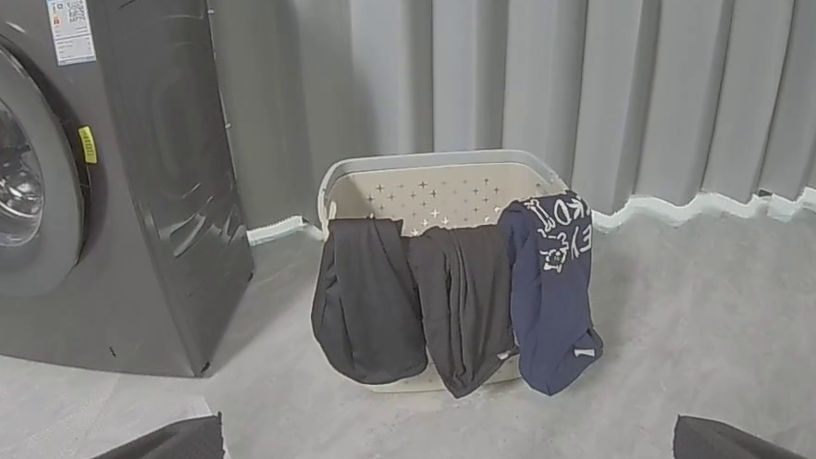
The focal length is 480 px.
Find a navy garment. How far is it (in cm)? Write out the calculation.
Pixel: (544, 228)
Edge pixels: (511, 299), (587, 289)
Span in the image = √((587 − 511)² + (299 − 289)²) = 77 px
Real span ≈ 11.2 cm
Depth = focal length × real span ÷ span in the image = 480 × 11.2 ÷ 77 = 69.8 cm
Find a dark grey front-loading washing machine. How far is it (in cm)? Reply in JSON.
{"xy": [39, 50], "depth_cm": 54.6}
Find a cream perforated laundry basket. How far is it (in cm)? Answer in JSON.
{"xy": [427, 189], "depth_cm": 90.6}
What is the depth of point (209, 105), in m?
0.91
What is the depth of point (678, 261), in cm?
114.4
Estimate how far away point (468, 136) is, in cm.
121.9
